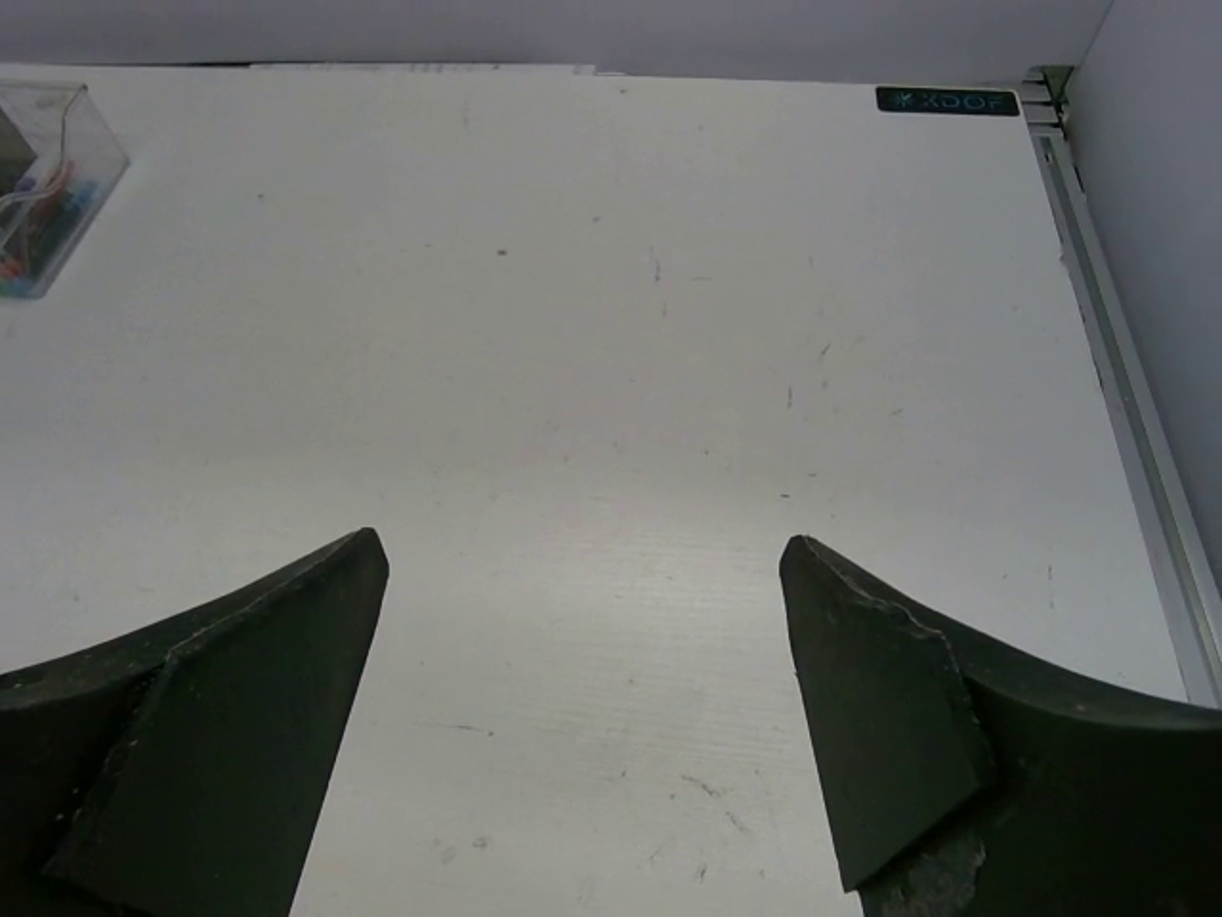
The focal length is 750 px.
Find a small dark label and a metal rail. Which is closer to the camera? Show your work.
Small dark label: at (944, 102), depth ≈ 59.4 cm
Metal rail: at (1127, 404), depth ≈ 45.0 cm
Comparison: 45.0 < 59.4
Closer: metal rail
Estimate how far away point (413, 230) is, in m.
0.55
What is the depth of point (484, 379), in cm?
47.2
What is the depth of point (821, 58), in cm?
62.5
